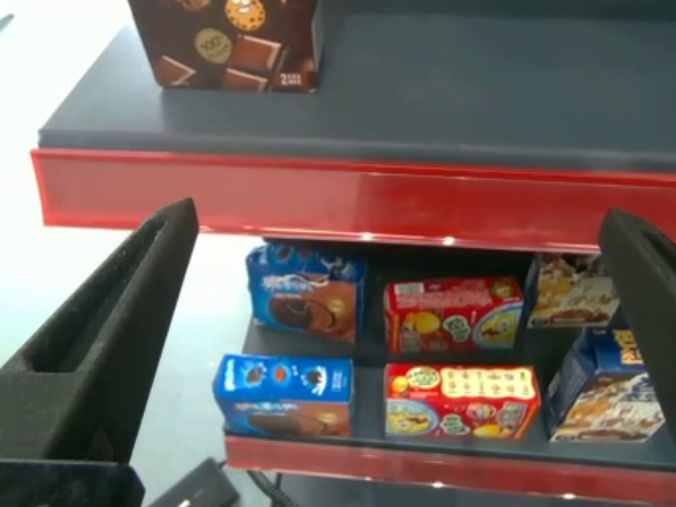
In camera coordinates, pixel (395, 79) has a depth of 279 millimetres.
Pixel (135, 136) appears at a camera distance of 258 millimetres.
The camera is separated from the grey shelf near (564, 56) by 290 millimetres.
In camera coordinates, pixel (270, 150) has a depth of 252 millimetres.
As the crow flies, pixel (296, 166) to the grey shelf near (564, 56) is 172 millimetres.
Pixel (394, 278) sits 609 millimetres from the camera.
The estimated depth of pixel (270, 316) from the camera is 632 millimetres.
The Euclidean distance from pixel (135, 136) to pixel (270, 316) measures 398 millimetres.
